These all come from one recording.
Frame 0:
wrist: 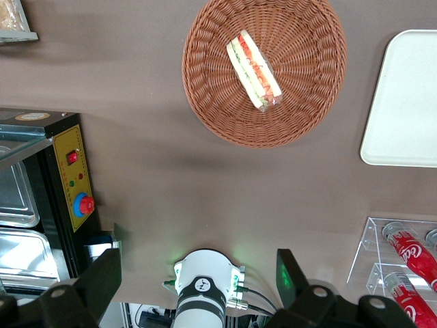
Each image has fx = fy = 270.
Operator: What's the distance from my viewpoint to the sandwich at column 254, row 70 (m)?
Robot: 0.444 metres from the camera.
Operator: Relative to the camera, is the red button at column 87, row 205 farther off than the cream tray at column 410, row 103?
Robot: yes
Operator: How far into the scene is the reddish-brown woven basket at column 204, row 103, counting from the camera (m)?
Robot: Approximately 0.532 metres.
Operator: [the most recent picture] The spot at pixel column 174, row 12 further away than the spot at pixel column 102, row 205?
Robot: no
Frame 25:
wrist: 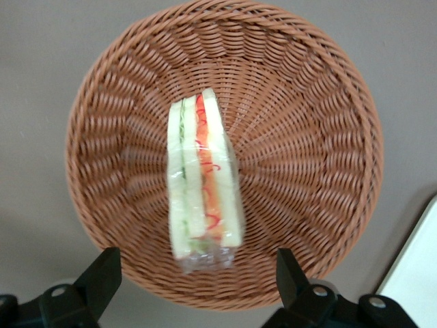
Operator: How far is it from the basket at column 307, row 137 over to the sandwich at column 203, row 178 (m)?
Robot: Estimated: 0.131 metres.
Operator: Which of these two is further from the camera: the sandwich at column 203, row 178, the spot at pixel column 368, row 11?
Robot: The spot at pixel column 368, row 11 is farther.
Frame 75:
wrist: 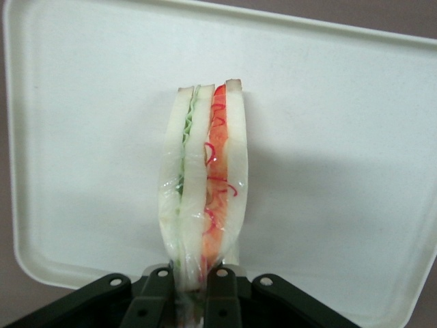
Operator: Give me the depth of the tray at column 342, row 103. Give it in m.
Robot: Maybe 0.212 metres.
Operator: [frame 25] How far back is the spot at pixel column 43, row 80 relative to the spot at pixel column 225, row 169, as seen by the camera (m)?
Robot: 0.084 metres.
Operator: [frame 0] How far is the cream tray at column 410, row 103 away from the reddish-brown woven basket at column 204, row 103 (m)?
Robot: Roughly 0.415 metres in a straight line.
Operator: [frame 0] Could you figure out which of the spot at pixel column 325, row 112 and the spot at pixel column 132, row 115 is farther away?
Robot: The spot at pixel column 132, row 115 sits farther back.
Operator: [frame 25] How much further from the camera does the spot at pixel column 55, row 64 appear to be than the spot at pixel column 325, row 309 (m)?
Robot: The spot at pixel column 55, row 64 sits 0.191 metres further back.
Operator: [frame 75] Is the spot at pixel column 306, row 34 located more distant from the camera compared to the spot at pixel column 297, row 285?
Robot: no
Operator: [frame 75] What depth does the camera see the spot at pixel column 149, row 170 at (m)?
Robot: About 0.236 metres from the camera.
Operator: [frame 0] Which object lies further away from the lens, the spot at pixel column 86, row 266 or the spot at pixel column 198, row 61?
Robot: The spot at pixel column 86, row 266 is farther.
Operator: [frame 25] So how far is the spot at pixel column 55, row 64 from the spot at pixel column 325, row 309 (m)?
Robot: That's roughly 0.332 metres.
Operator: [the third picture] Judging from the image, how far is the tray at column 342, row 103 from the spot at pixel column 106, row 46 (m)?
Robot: Estimated: 0.195 metres.
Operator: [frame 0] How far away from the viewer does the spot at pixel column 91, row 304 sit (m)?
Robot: About 0.115 metres.
